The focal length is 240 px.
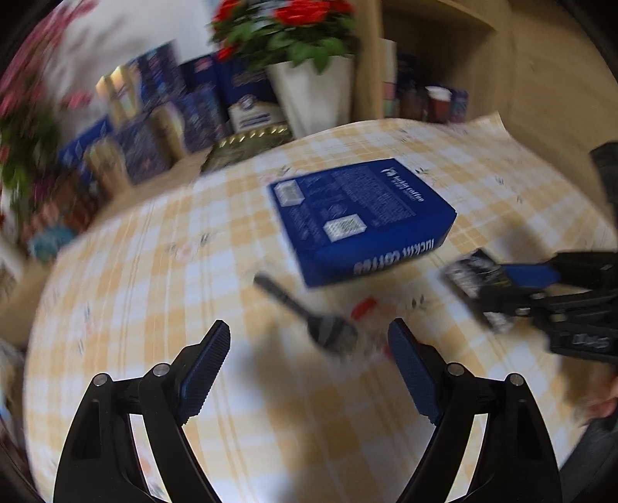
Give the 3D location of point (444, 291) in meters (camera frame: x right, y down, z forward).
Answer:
(0.117, 0.030, 0.177)

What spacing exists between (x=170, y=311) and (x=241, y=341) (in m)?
0.083

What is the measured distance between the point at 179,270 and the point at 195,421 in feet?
0.507

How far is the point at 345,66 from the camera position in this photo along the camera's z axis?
0.334 m

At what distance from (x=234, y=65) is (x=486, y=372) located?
732 mm

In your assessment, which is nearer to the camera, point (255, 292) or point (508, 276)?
point (508, 276)

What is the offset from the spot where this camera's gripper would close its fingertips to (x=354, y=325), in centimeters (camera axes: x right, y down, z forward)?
(3.5, 1.6, 3.8)

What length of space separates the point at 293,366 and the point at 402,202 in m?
0.161

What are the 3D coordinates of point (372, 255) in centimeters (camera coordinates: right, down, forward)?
(4.7, -0.1, 16.6)

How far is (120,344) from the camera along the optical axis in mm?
171

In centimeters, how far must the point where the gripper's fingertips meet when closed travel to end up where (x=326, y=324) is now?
4.6

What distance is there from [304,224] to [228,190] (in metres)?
0.186

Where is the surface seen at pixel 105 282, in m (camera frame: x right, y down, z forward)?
(-0.268, 0.033, 0.229)

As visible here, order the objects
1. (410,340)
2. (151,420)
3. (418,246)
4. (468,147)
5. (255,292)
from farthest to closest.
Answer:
1. (468,147)
2. (255,292)
3. (418,246)
4. (410,340)
5. (151,420)

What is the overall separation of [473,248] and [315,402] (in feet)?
0.681

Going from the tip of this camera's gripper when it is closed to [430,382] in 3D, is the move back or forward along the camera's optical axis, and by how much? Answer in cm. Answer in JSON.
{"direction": "back", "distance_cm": 6.6}

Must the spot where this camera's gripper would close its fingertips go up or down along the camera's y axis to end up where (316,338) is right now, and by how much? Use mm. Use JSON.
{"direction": "down", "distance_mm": 24}

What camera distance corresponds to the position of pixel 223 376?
152 mm

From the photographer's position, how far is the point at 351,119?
47.8cm

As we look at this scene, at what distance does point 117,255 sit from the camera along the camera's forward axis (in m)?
0.260

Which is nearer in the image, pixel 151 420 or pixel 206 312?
pixel 151 420

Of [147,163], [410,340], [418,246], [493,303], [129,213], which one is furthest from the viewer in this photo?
[147,163]

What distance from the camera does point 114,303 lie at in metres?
0.205

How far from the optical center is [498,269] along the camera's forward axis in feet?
0.461

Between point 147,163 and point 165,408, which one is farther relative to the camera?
point 147,163

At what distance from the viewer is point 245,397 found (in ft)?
0.463

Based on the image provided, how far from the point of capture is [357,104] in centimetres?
43.7
